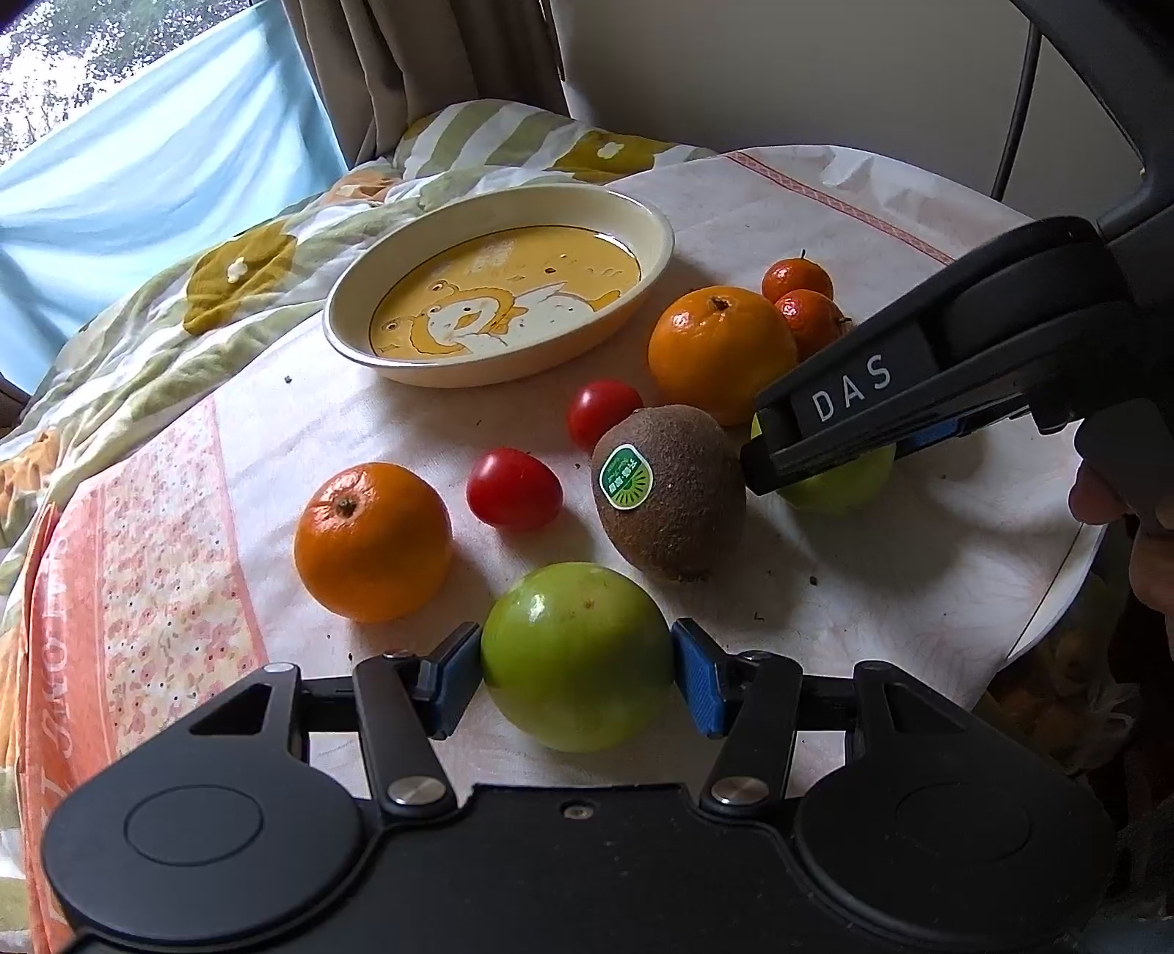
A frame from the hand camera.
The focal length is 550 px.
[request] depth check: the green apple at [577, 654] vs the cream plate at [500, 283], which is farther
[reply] the cream plate
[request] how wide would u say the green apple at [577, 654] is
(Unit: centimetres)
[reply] roughly 5 cm
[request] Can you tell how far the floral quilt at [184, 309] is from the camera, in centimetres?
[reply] roughly 76 cm
